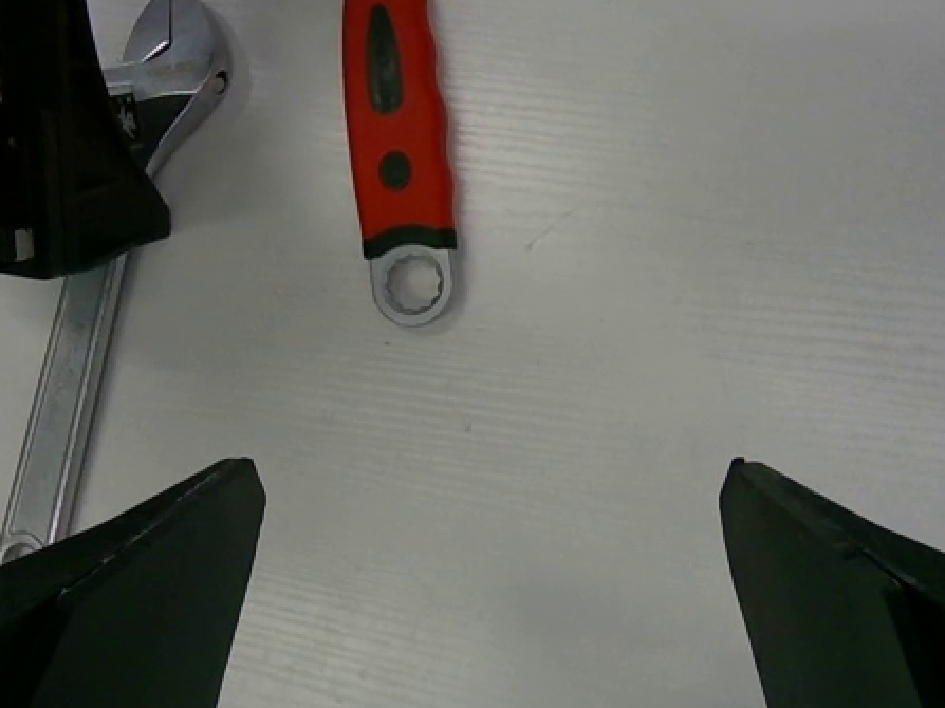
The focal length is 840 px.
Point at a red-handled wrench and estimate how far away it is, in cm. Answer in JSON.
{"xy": [392, 89], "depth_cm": 29.1}
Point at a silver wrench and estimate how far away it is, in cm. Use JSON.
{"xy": [170, 81], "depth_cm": 31.4}
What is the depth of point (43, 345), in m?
0.332
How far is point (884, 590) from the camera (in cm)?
8.6
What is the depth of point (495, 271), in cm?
29.7
